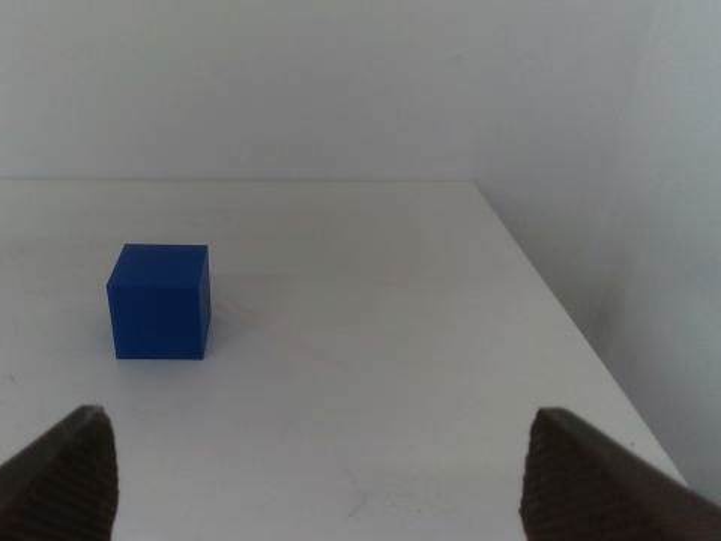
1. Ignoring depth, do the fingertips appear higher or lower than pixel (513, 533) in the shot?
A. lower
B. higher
B. higher
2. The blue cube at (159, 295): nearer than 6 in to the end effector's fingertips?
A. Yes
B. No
B. No
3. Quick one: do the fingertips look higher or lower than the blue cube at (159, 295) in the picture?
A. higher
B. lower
B. lower
